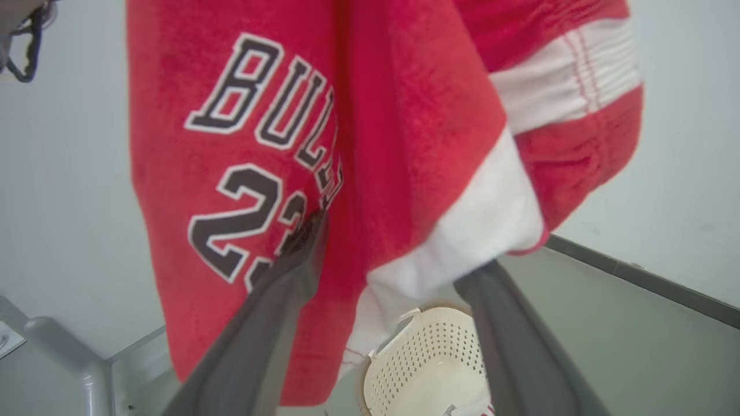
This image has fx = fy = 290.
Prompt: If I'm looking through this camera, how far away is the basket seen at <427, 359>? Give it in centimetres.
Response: 54.9

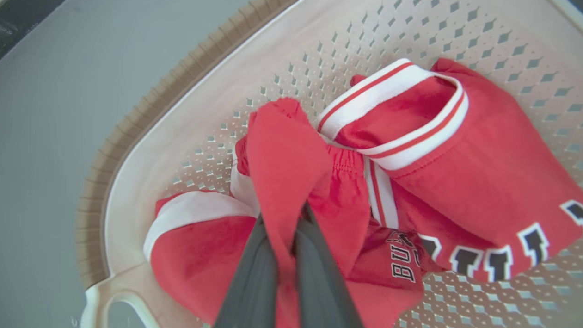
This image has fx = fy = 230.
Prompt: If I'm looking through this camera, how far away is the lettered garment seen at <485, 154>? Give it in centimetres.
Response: 12.2

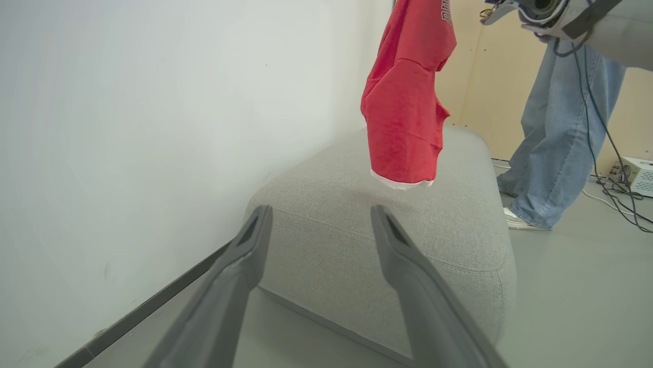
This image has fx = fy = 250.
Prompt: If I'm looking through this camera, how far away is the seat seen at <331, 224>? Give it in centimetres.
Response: 47.8

